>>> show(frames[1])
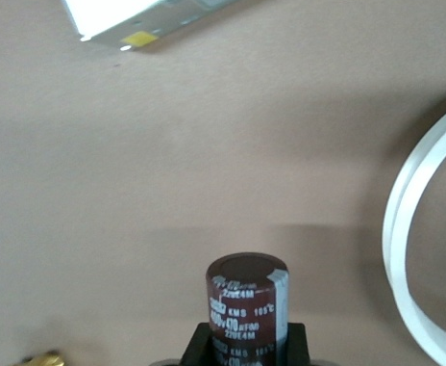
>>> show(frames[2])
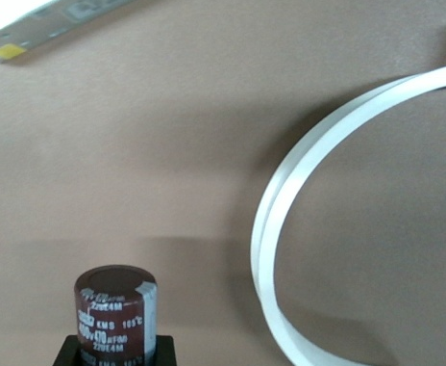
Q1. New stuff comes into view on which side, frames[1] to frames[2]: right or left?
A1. right

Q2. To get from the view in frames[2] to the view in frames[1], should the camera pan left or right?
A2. left

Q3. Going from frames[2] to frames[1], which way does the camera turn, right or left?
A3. left

